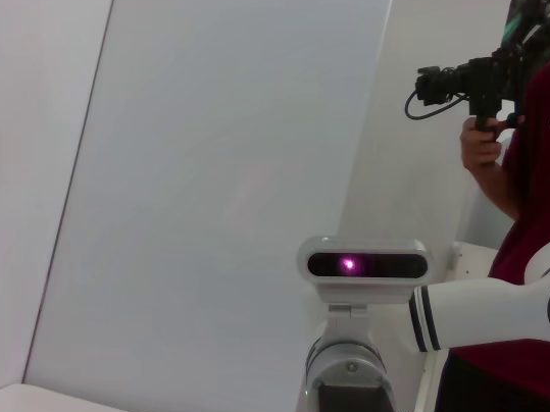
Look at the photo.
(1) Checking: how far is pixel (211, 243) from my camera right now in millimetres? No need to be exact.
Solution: 883
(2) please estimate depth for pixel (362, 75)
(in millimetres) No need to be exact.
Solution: 878
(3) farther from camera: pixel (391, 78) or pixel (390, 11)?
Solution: pixel (391, 78)
